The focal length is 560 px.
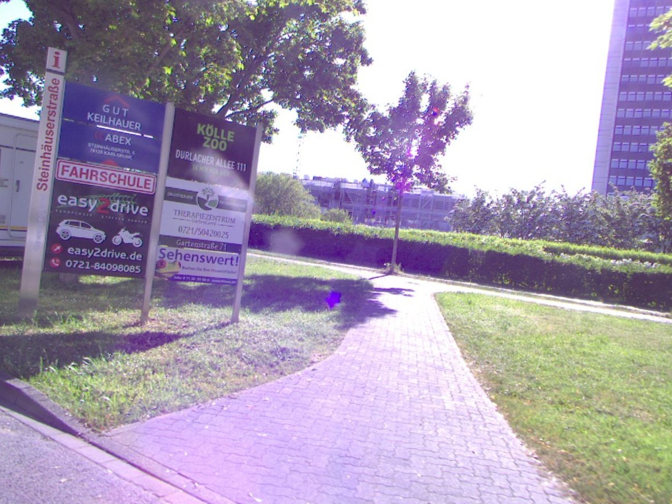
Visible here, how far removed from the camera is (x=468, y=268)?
24.1 metres

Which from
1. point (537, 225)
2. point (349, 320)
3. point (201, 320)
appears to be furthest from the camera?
point (537, 225)

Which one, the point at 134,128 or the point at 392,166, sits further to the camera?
the point at 392,166

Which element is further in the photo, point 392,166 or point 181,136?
point 392,166

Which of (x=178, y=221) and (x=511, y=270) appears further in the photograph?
(x=511, y=270)

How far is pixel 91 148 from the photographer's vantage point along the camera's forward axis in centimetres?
700

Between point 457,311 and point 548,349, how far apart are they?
135 inches

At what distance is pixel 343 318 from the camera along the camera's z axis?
10210 mm

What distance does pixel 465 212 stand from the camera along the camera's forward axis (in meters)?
41.9

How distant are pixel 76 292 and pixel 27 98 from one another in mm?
12292

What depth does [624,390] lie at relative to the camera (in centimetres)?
687

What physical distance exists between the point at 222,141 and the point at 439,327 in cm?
531

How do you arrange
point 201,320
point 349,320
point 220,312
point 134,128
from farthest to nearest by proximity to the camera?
point 349,320 → point 220,312 → point 201,320 → point 134,128

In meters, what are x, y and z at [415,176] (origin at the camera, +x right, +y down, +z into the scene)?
(3.07, -2.80, 21.33)

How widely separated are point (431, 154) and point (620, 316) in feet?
28.3

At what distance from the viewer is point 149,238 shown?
7323 millimetres

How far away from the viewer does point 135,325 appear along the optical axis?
24.6ft

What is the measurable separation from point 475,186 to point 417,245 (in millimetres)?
17696

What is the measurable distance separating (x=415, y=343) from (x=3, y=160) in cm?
835

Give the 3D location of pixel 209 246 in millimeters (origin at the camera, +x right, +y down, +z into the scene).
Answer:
(-1770, -72, 7871)

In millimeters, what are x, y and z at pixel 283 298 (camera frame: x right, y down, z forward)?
(-1044, 901, 11199)

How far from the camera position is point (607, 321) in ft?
46.9

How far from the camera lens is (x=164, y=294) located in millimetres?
10390
